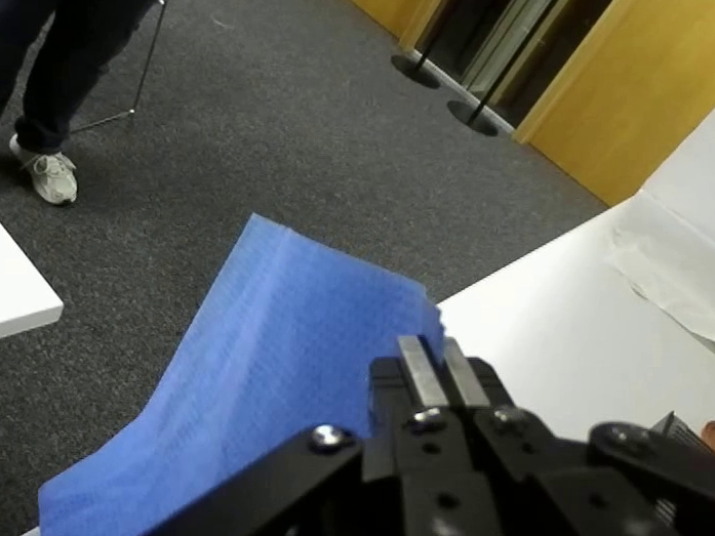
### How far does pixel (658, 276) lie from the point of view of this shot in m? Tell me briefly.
Maybe 1.05 meters.

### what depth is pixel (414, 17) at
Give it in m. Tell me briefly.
4.64 meters or so.

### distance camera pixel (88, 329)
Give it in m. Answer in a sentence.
I'd say 1.64 meters.

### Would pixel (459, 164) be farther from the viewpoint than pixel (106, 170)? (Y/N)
Y

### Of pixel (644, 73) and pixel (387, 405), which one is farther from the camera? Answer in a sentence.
The farther one is pixel (644, 73).

